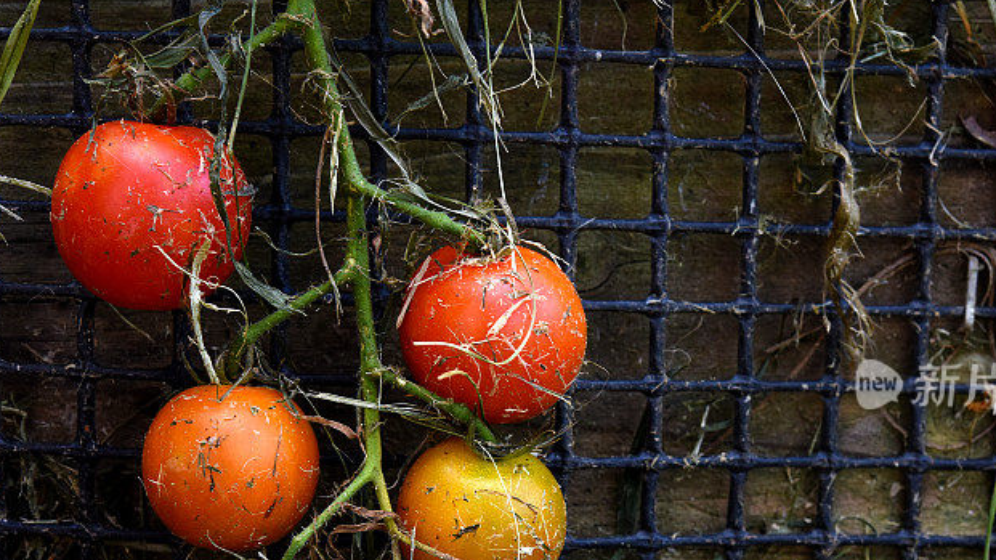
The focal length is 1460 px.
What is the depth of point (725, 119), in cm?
54.6
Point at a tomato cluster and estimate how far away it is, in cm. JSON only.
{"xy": [263, 435], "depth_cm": 44.1}
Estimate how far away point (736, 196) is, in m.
0.550
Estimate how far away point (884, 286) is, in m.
0.554
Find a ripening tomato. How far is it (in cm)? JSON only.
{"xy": [148, 212], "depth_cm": 44.1}
